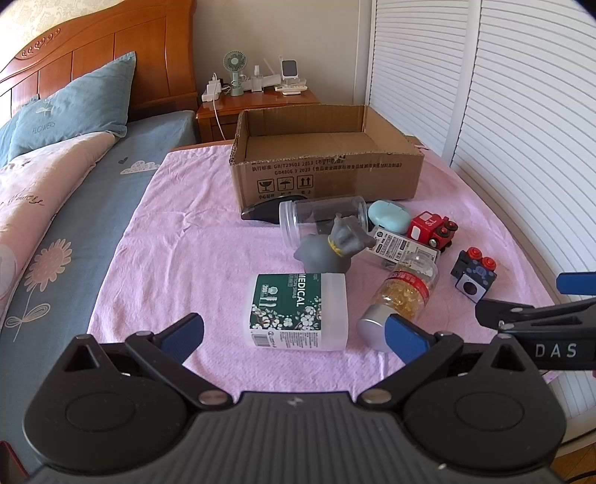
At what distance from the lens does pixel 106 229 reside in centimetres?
47.9

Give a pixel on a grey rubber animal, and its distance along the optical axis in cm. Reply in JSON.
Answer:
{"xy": [332, 250], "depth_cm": 25.1}

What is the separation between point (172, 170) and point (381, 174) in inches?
14.27

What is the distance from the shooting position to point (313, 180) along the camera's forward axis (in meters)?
0.335

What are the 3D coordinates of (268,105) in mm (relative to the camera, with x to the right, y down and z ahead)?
(-99, -538, 926)

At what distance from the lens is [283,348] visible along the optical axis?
9.15 inches

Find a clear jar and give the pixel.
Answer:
(320,217)

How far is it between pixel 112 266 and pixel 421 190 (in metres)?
0.463

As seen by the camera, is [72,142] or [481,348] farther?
[72,142]

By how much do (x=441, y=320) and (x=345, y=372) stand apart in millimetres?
112

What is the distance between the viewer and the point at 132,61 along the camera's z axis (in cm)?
82.0

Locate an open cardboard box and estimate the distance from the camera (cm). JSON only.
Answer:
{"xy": [327, 175], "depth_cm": 33.2}

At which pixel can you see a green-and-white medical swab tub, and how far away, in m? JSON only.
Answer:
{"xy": [298, 311], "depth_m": 0.209}

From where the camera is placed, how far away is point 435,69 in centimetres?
67.0

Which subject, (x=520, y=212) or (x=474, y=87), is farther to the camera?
(x=474, y=87)

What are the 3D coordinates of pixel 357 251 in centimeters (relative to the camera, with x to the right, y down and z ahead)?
(5.5, 0.1, 24.0)

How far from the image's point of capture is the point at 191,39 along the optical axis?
848mm

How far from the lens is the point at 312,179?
0.334 meters

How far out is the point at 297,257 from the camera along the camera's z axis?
281 mm

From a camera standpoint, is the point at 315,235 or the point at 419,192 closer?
the point at 315,235

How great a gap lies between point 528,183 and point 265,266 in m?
0.569
